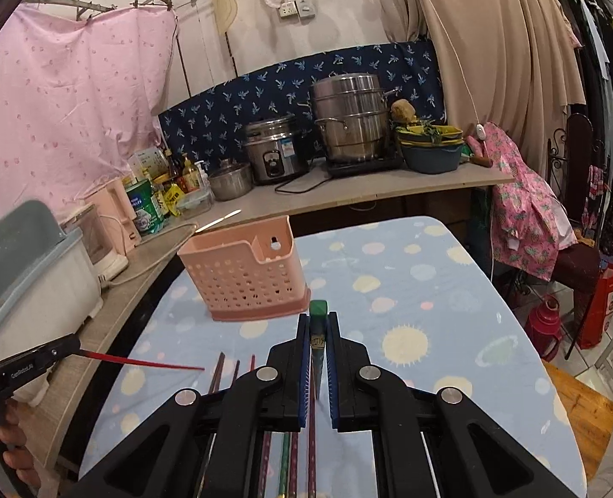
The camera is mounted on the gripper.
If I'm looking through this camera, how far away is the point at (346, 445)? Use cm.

22 cm

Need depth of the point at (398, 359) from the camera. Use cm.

30 cm

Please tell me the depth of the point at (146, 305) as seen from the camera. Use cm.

59 cm

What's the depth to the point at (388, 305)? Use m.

0.38 m

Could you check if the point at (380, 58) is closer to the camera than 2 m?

yes

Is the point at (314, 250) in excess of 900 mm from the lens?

no

